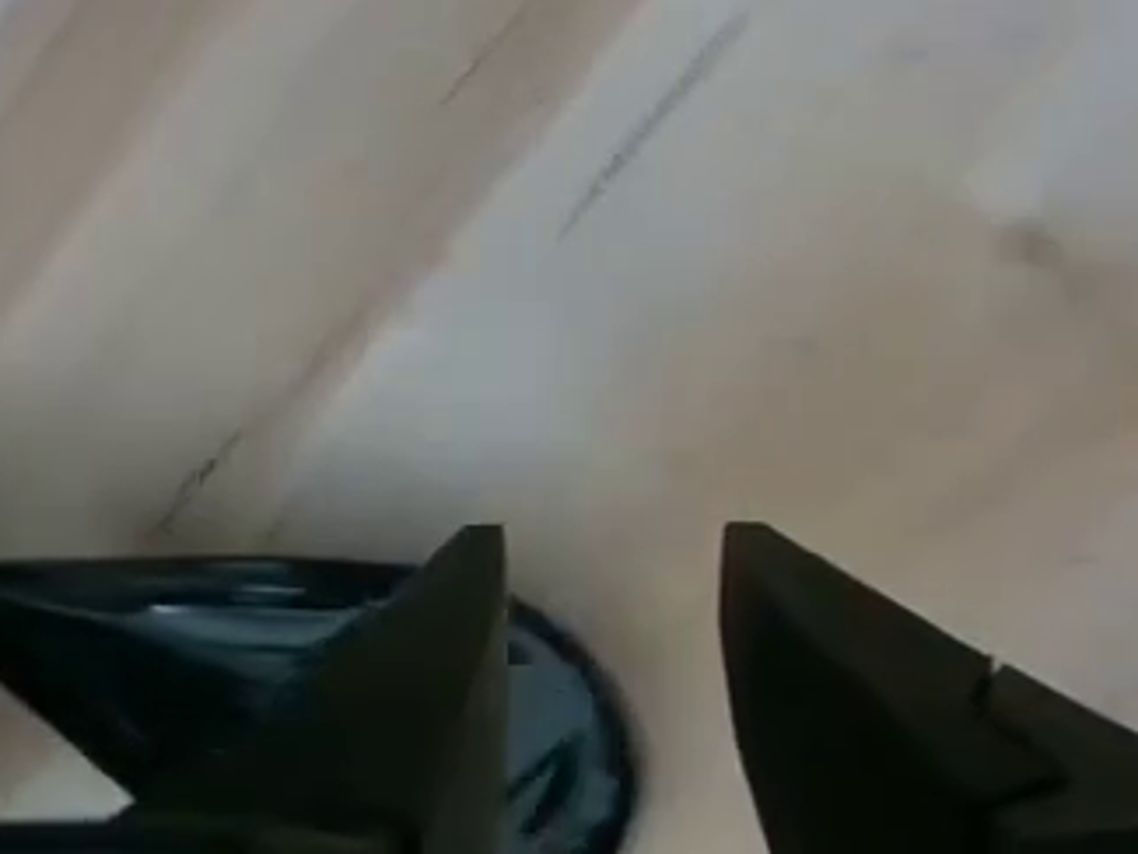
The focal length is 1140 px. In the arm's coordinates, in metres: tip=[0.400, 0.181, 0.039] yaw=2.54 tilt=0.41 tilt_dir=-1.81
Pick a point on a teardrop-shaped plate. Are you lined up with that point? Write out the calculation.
Teardrop-shaped plate: pixel (173, 645)
Going straight down, the gripper lands at: (657, 544)
Error right in the image: about -0.065 m
Error up in the image: about -0.014 m
Image right, in the arm's axes = (cos(yaw), sin(yaw)) = (cos(2.54), sin(2.54)) = (-0.824, 0.566)
Image up, in the arm's axes = (-sin(yaw), cos(yaw)) = (-0.566, -0.824)
Move = error right * image right + error up * image up = -0.065 * (-0.824, 0.566) + (-0.014) * (-0.566, -0.824) = (0.061, -0.025) m
Goal = tip + move = (0.400, 0.181) + (0.061, -0.025) = (0.461, 0.156) m
Length of the move = sqrt(0.061^2 + (-0.025)^2) = 0.066 m
Lined up (within 0.02 m)? 0.066 >= 0.02, so no
